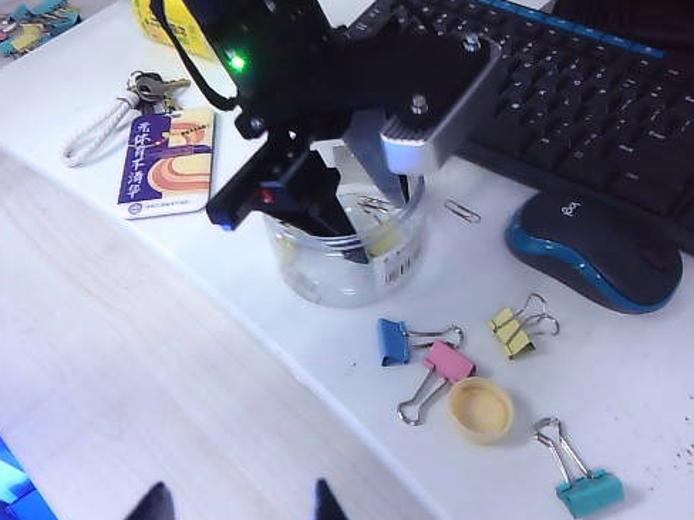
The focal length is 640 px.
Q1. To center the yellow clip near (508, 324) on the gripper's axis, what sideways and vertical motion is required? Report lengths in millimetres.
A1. Go 118 mm to the right and 151 mm down.

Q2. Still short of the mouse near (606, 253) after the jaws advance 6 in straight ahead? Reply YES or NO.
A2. YES

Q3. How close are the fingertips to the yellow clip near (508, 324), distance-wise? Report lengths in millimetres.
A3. 296 mm.

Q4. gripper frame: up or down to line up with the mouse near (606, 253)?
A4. For pointing at the mouse near (606, 253), the required vertical shift in the tool frame is down.

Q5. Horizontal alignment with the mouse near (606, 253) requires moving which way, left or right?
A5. Should be right.

